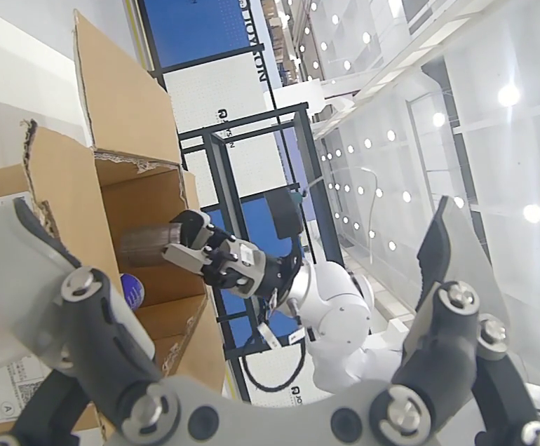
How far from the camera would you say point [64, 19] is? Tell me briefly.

I'd say 1.806 m.

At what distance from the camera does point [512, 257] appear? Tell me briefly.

Roughly 4.834 m.

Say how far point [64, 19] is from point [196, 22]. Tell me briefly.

Roughly 1.647 m in a straight line.

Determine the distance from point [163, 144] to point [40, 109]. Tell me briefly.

That's roughly 0.183 m.

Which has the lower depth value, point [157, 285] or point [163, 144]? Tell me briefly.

Point [163, 144].

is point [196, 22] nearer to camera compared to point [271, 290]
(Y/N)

N

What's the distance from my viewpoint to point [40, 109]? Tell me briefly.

0.463 m, roughly.

